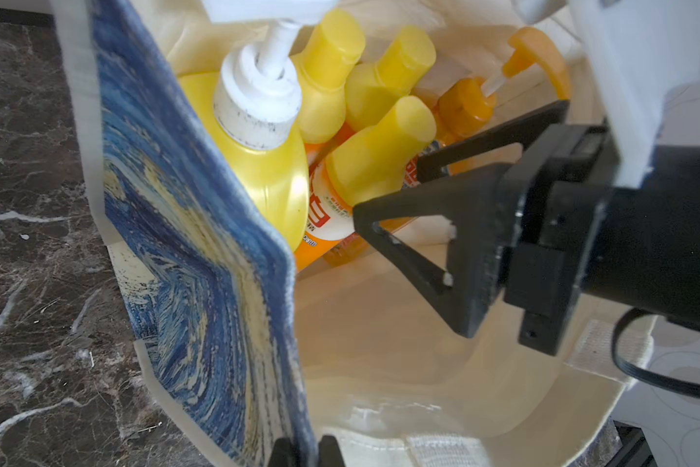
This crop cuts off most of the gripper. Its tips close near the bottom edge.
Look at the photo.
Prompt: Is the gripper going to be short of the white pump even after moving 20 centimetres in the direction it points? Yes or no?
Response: no

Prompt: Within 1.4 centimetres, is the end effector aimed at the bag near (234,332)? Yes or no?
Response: no

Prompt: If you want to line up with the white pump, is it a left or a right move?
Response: left

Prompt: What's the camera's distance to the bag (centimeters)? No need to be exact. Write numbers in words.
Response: twelve centimetres

